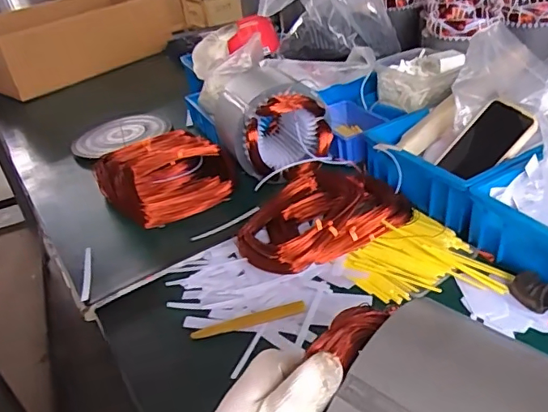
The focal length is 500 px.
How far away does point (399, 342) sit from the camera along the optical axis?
10.85 inches

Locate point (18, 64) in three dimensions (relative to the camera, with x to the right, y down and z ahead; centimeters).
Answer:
(-63.5, -35.1, 126.9)

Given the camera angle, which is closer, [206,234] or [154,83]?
[206,234]

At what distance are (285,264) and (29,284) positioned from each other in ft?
4.321

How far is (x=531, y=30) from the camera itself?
3.175ft

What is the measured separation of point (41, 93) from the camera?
135.4 cm

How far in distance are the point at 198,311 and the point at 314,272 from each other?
146mm

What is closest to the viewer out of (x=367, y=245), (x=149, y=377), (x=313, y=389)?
(x=313, y=389)

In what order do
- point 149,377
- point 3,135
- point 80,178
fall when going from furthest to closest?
1. point 3,135
2. point 80,178
3. point 149,377

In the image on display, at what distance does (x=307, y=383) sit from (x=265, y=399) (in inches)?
1.27

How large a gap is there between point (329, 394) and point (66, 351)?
1484 mm

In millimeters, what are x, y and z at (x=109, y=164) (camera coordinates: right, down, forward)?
(-269, -68, 829)

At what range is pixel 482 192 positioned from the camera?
1.931 feet

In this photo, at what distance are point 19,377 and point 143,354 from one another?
0.944 m

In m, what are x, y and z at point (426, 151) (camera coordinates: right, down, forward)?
(0.237, -0.085, 0.759)

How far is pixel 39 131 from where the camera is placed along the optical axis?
4.442ft

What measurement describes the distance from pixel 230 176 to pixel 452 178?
34.4cm

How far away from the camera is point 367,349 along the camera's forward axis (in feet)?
0.897

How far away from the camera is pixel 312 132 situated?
2.518ft

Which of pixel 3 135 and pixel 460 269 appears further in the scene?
pixel 3 135

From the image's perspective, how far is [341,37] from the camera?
3.051ft

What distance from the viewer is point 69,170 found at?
3.143 feet

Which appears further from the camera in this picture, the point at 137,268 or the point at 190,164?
the point at 190,164
